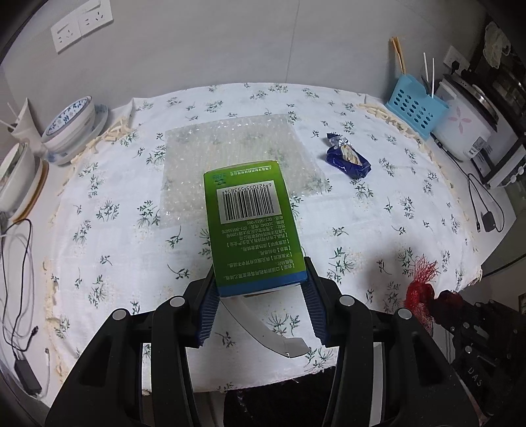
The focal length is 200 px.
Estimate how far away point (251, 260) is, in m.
0.10
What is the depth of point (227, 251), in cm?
10.1
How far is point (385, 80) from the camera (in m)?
0.41
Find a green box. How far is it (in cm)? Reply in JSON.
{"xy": [256, 249], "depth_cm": 10.2}
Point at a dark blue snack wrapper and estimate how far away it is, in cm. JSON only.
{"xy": [335, 156], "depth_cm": 29.2}
